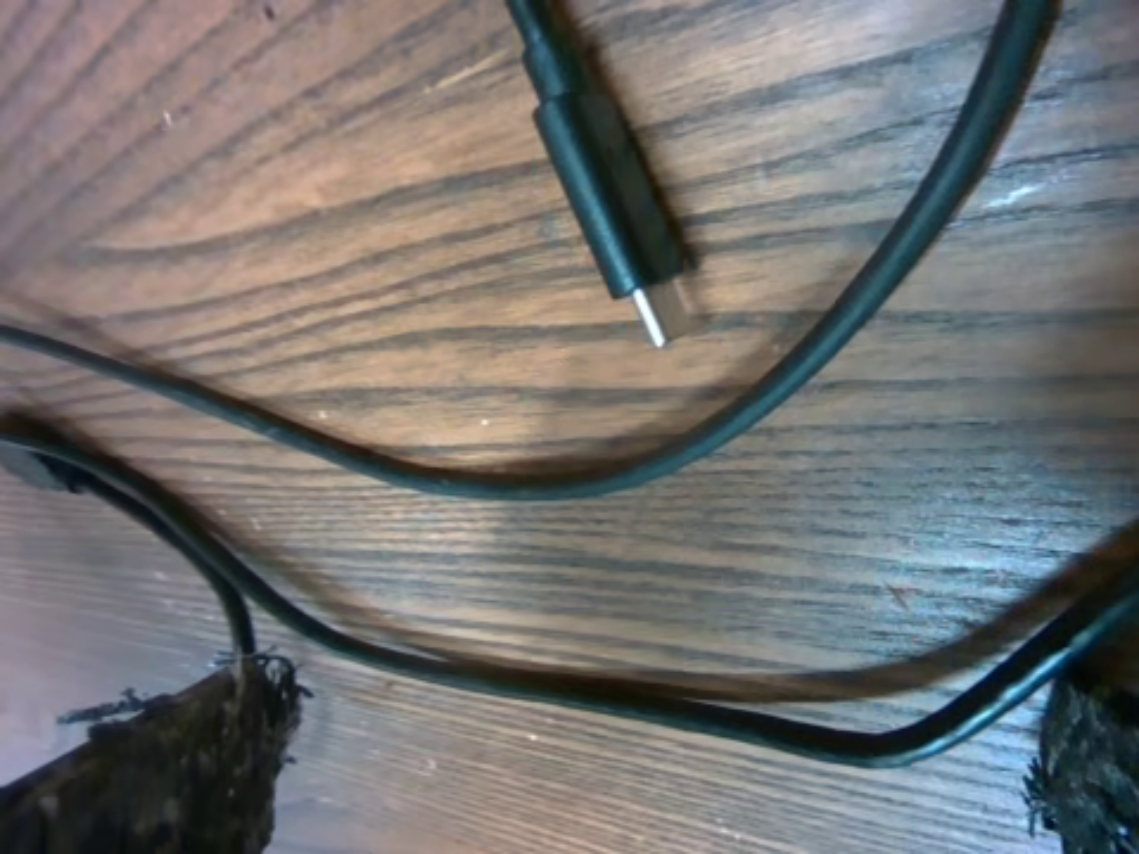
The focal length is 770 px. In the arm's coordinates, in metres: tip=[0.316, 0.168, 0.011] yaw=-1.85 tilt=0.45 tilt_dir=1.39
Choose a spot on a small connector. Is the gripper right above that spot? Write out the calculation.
Small connector: at (580, 122)
Where the gripper would land: (747, 592)
Error right in the image ≈ -0.021 m
Error up in the image ≈ 0.065 m
Image right, in the arm's axes = (cos(yaw), sin(yaw)) = (cos(-1.85), sin(-1.85)) = (-0.276, -0.961)
Image up, in the arm's axes = (-sin(yaw), cos(yaw)) = (0.961, -0.276)
Move = error right × image right + error up × image up = -0.021 × (-0.276, -0.961) + 0.065 × (0.961, -0.276) = (0.068, 0.002) m
New position = tip + move = (0.316, 0.168) + (0.068, 0.002) = (0.384, 0.170) m
Distance to move = √(0.068² + 0.002²) = 0.068 m
Lined up (within 0.02 m)? 0.068 ≥ 0.02, so no
